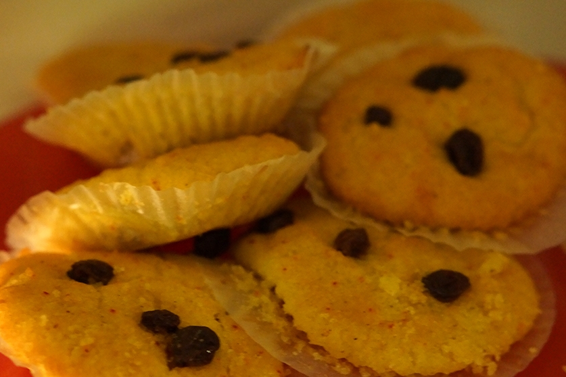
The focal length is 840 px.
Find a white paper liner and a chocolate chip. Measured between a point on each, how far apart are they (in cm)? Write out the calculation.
White paper liner: pixel (155, 207), depth ≈ 17.5 cm
Chocolate chip: pixel (192, 347), depth ≈ 16.2 cm
Offset in the image plane ≈ 2.8 cm
Depth offset = 17.5 - 16.2 = 1.3 cm
Distance = sqrt(offset in the image plane^2 + depth offset^2) = sqrt(2.8^2 + 1.3^2) = 3.1 cm
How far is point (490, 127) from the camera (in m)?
0.204
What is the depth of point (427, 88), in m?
0.215
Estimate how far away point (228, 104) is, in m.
0.199
